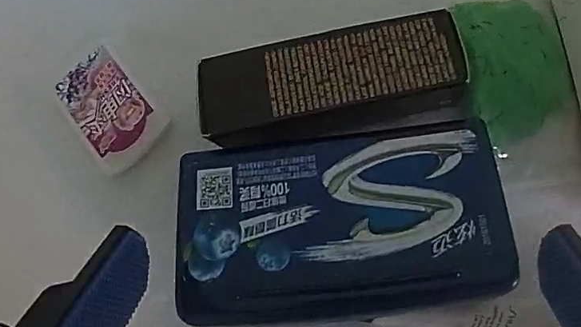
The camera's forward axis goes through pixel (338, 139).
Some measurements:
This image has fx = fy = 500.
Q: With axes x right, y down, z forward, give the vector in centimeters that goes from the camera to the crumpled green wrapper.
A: (5.6, -1.2, 15.8)
